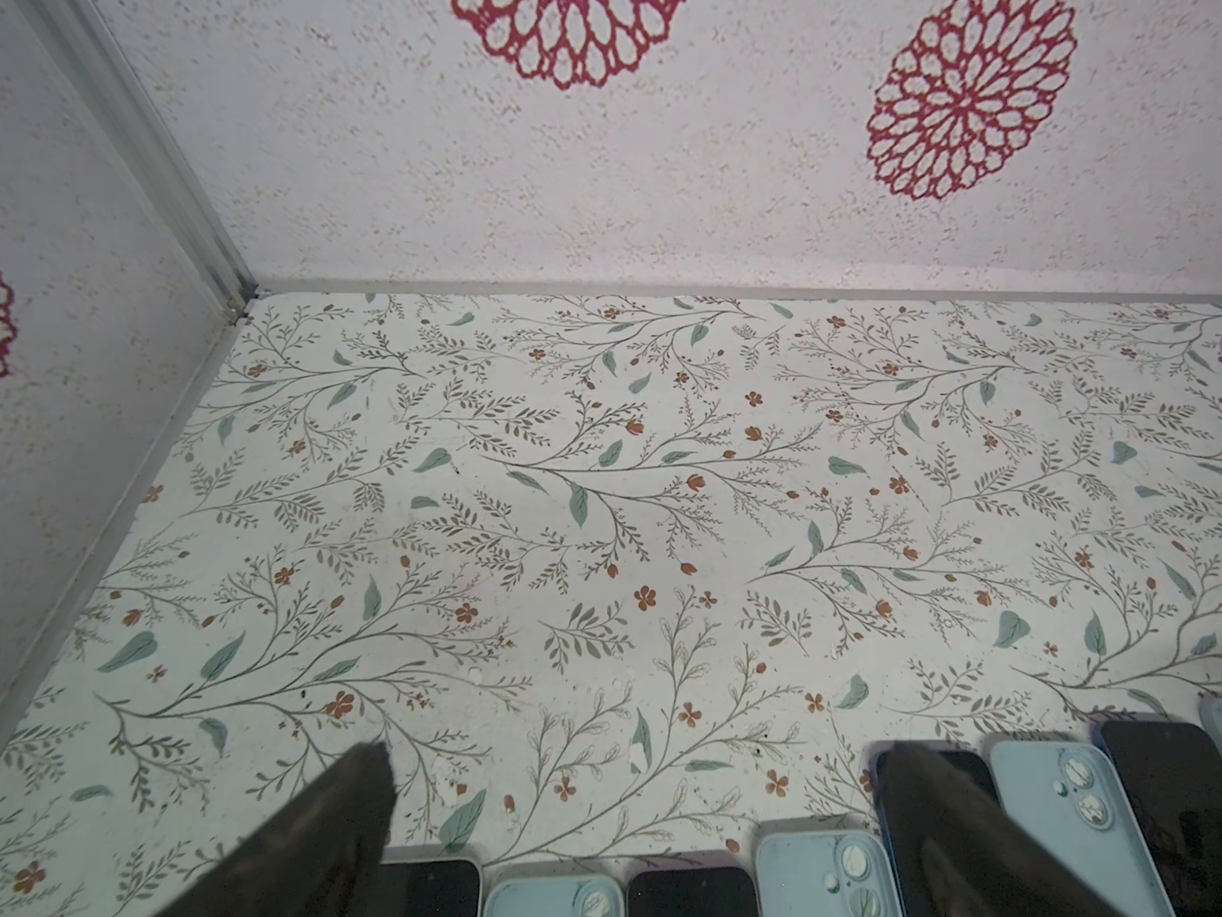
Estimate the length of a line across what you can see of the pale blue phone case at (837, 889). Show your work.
True span ≈ 7.7 cm
Opposite edges: (758, 889), (895, 889)
Span in the image = 895 − 758 = 137 px
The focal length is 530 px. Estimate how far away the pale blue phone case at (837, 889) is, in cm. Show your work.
Distance from the camera = focal length × true span / span in the image = 530 × 7.7 / 137 = 29.8 cm
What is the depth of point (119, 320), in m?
0.472
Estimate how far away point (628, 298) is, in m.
0.574
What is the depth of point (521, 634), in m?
0.369
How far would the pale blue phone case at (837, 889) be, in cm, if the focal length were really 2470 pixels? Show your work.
Distance from the camera = focal length × true span / span in the image = 2470 × 7.7 / 137 = 138.8 cm
